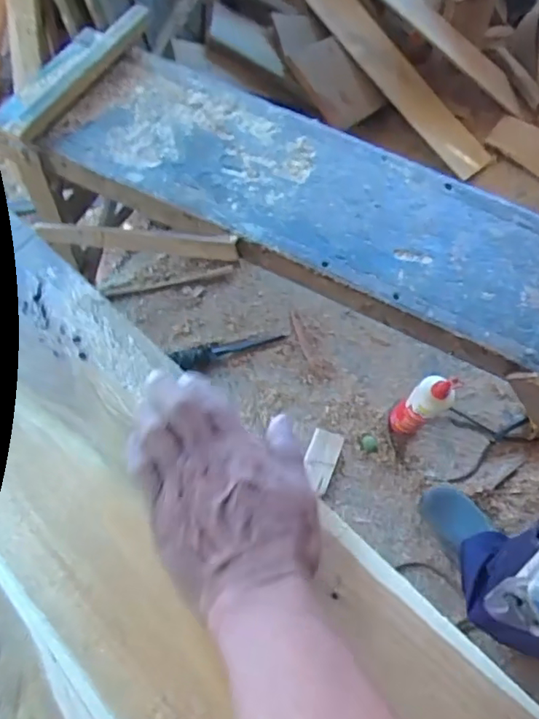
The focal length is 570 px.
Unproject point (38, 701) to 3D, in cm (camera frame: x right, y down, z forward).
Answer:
(-12.6, 18.7, 31.2)

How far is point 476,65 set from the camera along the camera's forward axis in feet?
5.54

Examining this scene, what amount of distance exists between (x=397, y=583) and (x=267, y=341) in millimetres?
947

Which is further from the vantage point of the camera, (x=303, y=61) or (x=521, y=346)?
(x=303, y=61)

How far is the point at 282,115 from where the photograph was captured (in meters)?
0.93

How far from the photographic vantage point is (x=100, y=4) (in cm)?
114.4

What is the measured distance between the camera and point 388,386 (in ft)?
4.09

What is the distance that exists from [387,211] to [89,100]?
496 mm

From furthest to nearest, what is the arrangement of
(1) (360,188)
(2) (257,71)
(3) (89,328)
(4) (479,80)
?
(4) (479,80), (2) (257,71), (1) (360,188), (3) (89,328)

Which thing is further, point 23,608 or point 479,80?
point 479,80

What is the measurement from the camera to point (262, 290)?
133.0cm

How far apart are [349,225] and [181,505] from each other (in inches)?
23.81

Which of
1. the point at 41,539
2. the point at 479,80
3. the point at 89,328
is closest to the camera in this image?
the point at 41,539

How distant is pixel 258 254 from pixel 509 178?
3.419ft

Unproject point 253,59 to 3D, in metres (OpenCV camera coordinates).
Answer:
(-0.041, -0.758, 1.441)

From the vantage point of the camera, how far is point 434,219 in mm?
848

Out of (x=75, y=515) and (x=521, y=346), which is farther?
(x=521, y=346)

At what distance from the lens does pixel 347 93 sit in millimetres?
1557

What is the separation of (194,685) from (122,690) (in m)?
0.04

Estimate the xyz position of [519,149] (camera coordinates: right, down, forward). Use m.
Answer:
(0.700, -0.588, 1.595)

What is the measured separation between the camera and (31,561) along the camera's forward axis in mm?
342

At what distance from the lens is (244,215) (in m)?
0.82

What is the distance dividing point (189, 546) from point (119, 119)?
2.525 feet
